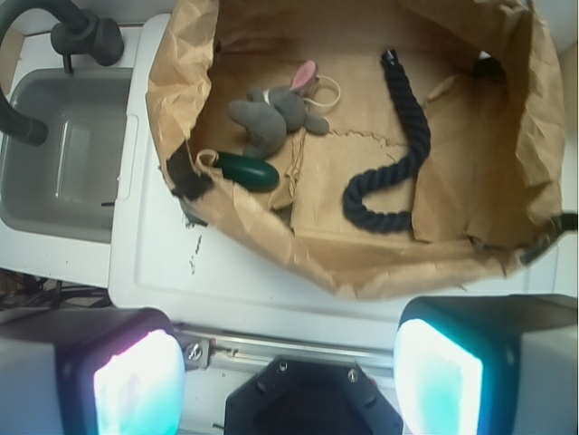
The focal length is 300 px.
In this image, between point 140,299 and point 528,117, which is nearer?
point 528,117

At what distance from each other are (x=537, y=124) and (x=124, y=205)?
1.054ft

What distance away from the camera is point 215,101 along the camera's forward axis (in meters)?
0.275

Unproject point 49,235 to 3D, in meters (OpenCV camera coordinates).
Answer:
(-0.246, 0.014, 0.310)

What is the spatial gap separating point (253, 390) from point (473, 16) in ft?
1.091

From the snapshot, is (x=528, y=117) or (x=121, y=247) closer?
(x=528, y=117)

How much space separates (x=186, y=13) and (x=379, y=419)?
32.2 centimetres

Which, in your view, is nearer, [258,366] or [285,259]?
[285,259]

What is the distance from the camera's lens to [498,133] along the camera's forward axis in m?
0.239

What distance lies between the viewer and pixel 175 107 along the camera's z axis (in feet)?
0.536

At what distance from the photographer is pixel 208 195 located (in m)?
0.156

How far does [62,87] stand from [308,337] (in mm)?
384

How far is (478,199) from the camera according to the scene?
0.810 ft

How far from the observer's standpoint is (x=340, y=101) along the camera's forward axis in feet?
0.875

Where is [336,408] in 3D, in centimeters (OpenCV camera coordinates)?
(5.0, 15.1, 23.6)

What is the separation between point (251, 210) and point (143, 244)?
178 millimetres

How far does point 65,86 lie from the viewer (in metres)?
0.325

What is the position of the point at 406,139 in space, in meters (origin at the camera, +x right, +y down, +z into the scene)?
(0.118, -0.074, 0.263)

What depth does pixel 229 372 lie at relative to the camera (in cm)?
29.4

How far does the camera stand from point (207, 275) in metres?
0.274

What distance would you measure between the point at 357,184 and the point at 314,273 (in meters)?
0.136
